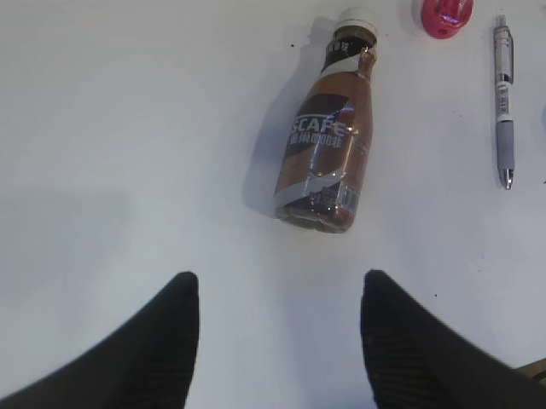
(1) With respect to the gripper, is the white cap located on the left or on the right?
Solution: Right
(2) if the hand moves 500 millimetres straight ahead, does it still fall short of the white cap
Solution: No
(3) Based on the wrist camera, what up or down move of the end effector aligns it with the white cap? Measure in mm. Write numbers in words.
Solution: Eighty millimetres up
